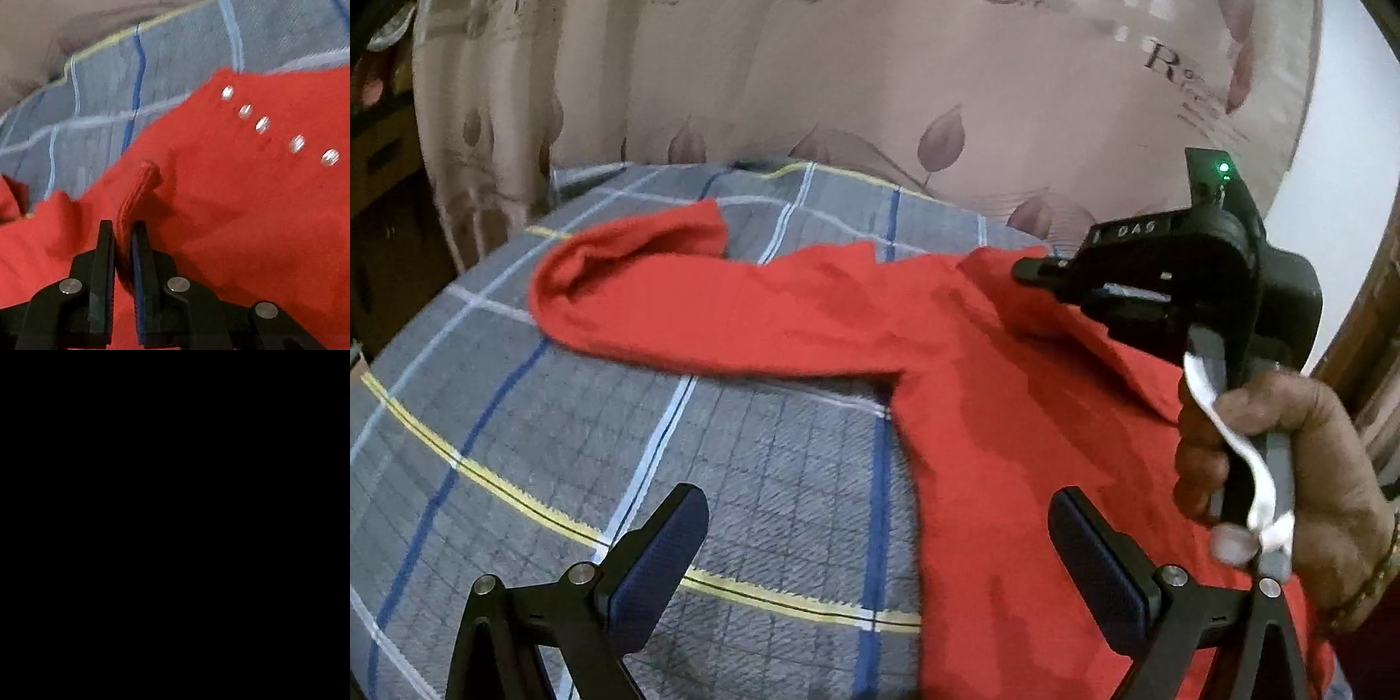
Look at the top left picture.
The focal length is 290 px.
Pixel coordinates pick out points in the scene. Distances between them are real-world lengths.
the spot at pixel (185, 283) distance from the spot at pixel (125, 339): 10.3cm
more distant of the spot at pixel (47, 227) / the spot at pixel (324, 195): the spot at pixel (47, 227)
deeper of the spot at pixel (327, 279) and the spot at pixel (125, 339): the spot at pixel (125, 339)
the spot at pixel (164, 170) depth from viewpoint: 20.2cm
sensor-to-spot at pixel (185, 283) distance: 8.3cm
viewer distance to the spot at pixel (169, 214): 18.3cm
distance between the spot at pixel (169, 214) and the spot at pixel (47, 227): 9.9cm
